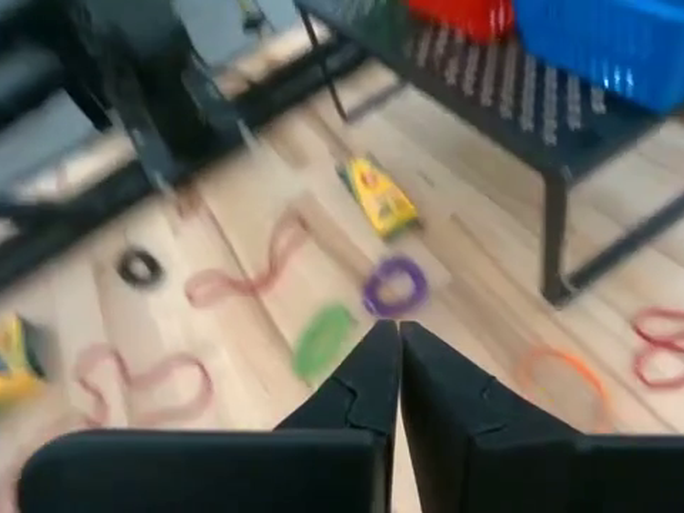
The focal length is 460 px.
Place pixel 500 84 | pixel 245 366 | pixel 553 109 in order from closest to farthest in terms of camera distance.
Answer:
pixel 553 109 < pixel 500 84 < pixel 245 366

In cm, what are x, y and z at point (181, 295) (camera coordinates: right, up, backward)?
(-14.7, -3.6, -43.0)

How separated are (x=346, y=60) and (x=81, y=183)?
1.193ft

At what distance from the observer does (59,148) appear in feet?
2.250

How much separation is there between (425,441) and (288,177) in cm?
42.6

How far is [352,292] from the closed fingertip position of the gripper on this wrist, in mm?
266

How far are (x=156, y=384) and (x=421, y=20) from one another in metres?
0.346

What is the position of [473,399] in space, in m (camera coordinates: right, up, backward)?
(0.019, -0.021, -0.066)

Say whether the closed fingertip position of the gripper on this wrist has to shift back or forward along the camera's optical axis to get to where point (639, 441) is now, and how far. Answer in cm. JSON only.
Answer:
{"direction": "back", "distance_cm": 7.4}

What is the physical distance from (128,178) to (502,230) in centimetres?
41.0

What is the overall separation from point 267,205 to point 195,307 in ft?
0.397

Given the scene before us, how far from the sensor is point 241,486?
0.113 ft

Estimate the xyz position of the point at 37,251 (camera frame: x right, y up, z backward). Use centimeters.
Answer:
(-33.1, 0.5, -51.2)

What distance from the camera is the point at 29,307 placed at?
0.486 meters

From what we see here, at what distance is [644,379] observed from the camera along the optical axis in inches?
10.62

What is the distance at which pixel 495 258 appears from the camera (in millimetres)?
352

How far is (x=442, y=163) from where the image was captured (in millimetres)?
427

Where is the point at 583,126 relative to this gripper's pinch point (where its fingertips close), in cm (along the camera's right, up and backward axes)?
(10.5, 8.4, -11.5)

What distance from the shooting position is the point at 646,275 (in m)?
0.308

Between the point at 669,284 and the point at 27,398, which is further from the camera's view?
the point at 27,398

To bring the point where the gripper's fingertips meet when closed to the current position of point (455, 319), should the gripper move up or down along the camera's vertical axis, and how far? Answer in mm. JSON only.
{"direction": "down", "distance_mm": 27}

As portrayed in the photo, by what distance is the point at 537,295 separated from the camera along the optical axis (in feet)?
1.064

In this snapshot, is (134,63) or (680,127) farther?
(134,63)

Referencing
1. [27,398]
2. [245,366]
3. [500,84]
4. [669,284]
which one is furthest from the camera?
[27,398]

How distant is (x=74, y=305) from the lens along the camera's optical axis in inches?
18.35

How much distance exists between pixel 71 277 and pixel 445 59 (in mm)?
430

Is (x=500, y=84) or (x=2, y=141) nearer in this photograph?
(x=500, y=84)
